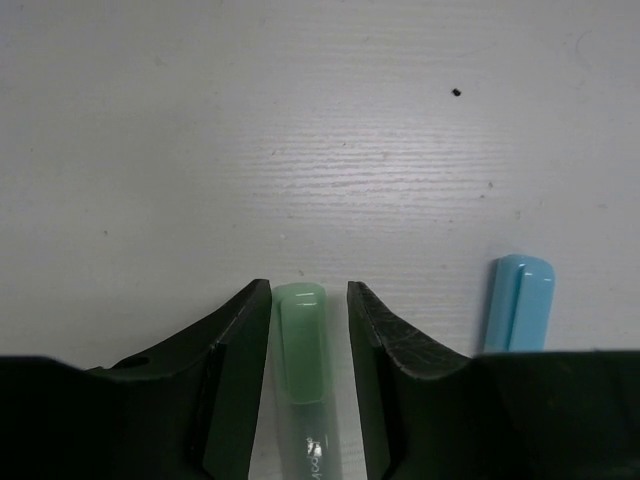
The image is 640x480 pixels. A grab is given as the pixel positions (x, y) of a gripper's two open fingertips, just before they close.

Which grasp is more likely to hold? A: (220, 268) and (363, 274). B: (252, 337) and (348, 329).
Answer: B

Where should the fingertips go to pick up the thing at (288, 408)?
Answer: [[217, 351], [378, 322]]

